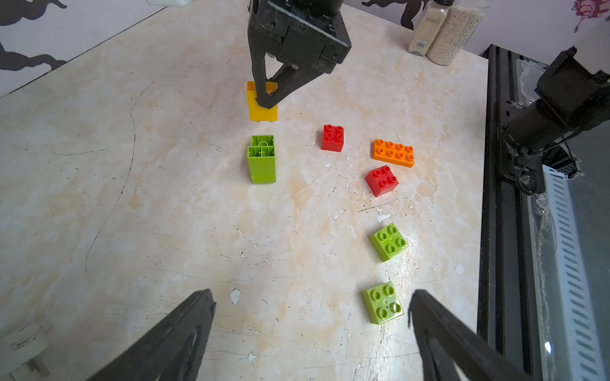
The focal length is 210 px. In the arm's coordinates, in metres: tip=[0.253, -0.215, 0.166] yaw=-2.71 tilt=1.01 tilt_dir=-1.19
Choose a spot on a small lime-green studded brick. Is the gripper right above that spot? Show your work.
Small lime-green studded brick: pixel (384, 307)
Going straight down, the gripper lands at: (295, 311)
Gap right in the picture ≈ 0.093 m
Gap up in the picture ≈ 0.003 m
Picture right, in the arm's axes = (cos(yaw), sin(yaw)) = (cos(-2.71), sin(-2.71)) = (-0.908, -0.418)
Picture up, in the arm's axes = (-sin(yaw), cos(yaw)) = (0.418, -0.908)
Move = gap right · picture right + gap up · picture up = 0.093 · (-0.908, -0.418) + 0.003 · (0.418, -0.908) = (-0.083, -0.042) m
Target = tip + move = (0.253, -0.215) + (-0.083, -0.042) = (0.170, -0.257) m
Length of the move = √((-0.083)² + (-0.042)²) = 0.093 m
Lined up (within 0.02 m)? 0.093 ≥ 0.02, so no
